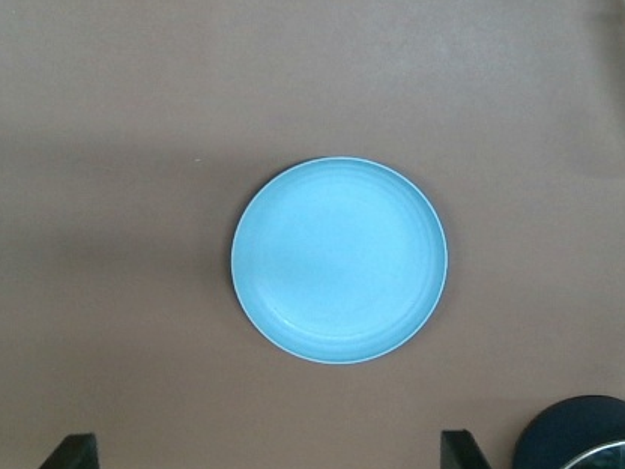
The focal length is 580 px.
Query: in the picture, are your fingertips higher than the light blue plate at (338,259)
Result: No.
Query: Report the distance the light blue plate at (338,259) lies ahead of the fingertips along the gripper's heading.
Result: Along where the gripper points, the separation between its tips and the light blue plate at (338,259) is 392 millimetres.
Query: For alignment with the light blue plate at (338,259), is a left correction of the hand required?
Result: No
